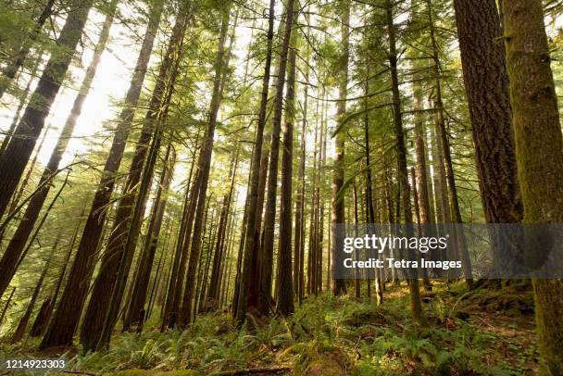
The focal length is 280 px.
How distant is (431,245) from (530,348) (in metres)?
6.96

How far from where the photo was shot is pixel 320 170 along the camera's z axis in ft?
55.6

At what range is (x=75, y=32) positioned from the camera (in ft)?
23.8

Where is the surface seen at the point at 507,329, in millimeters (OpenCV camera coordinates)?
(2897, 1808, 3540)

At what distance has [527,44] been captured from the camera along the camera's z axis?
2.49 meters

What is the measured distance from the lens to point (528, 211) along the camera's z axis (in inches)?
92.2

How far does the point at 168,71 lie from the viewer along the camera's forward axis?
17.6ft

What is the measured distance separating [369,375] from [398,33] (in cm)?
499

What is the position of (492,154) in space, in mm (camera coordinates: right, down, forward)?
(3766, -605, 4947)

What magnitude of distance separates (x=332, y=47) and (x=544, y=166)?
6.37m

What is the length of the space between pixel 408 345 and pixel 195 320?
8493 mm

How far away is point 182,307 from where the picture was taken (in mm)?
8358

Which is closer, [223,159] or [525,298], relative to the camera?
[525,298]

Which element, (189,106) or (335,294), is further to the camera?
(335,294)

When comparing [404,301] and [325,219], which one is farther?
[325,219]

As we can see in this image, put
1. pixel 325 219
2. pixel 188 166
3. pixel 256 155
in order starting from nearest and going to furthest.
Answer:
pixel 256 155, pixel 188 166, pixel 325 219

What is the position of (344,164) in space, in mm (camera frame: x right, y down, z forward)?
(1846, -689, 8063)

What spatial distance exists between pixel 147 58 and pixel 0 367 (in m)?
10.1

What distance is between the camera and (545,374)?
2.08 meters

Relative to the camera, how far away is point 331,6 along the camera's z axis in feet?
22.5

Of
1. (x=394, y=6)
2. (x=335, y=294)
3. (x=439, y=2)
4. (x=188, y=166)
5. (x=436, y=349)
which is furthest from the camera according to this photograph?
(x=188, y=166)

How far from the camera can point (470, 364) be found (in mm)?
2817

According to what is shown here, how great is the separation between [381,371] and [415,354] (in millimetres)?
467
